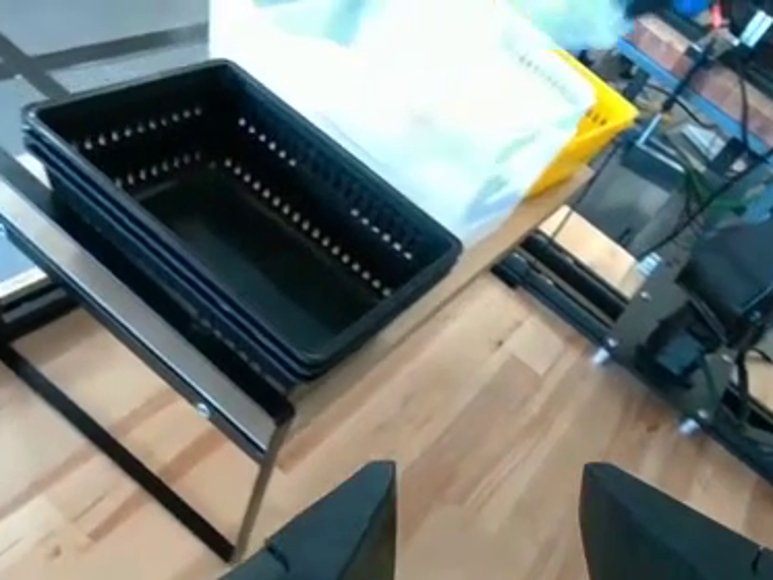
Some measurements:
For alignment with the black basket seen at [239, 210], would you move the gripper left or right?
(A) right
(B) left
(B)
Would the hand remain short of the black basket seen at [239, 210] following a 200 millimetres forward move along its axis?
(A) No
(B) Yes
(B)
